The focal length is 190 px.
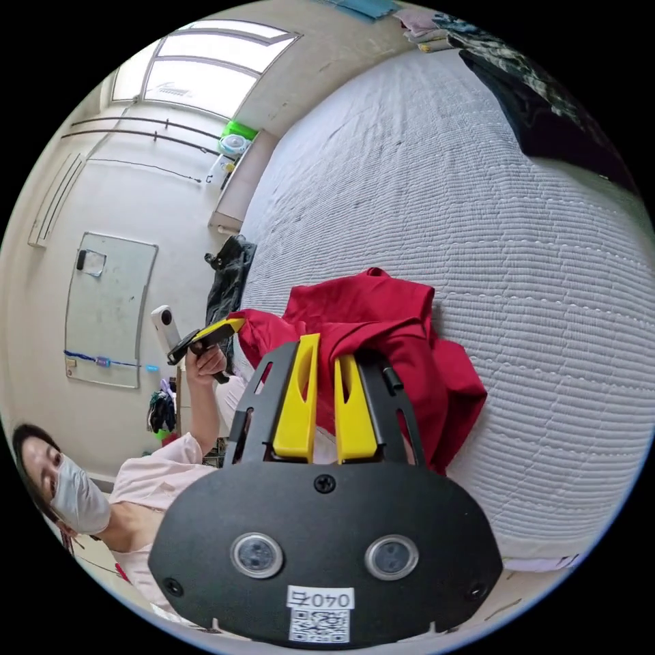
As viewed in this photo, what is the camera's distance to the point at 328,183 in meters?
0.460

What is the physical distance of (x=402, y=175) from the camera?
27.2 centimetres

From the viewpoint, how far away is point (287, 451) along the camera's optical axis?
0.191ft

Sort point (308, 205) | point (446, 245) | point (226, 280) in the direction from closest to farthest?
point (446, 245) < point (308, 205) < point (226, 280)

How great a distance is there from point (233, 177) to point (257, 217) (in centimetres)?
84.3

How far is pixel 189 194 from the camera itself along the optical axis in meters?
1.233

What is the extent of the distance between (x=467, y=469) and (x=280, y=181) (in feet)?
4.150

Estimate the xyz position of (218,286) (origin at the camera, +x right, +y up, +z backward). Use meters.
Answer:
(-0.614, 0.264, -0.939)

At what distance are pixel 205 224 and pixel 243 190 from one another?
1.615 ft

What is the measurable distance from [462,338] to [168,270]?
6.616 ft

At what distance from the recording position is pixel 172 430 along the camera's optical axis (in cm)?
120.8

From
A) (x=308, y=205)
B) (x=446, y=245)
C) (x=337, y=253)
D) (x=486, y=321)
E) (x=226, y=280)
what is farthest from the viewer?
(x=226, y=280)

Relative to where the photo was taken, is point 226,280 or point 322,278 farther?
point 226,280

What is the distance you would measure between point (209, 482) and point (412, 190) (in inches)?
15.87

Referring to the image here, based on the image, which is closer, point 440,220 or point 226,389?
point 440,220

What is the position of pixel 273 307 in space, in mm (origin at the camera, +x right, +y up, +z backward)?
(-160, 77, -536)

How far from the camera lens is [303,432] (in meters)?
0.064

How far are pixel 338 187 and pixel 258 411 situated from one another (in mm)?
543

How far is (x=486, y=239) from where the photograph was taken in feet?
0.545

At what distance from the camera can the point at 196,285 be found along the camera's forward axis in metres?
1.474

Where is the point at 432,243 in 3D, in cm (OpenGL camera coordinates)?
(14.3, 12.5, -22.4)

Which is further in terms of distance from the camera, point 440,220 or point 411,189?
point 411,189

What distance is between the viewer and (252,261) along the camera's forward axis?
82.9 cm
